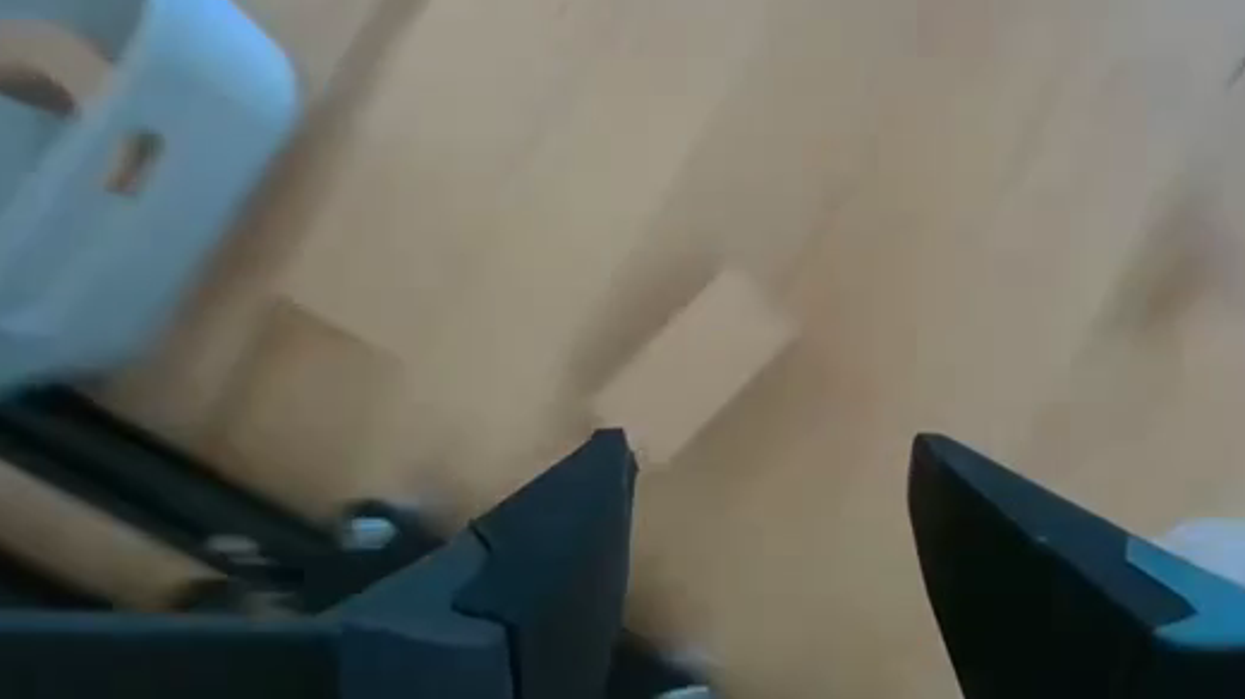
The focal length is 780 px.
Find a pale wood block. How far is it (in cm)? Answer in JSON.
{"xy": [726, 333], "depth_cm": 24.7}
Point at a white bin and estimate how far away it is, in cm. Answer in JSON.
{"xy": [82, 199], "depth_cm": 17.4}
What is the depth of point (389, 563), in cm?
22.0
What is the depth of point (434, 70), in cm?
24.0
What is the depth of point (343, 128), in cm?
23.9
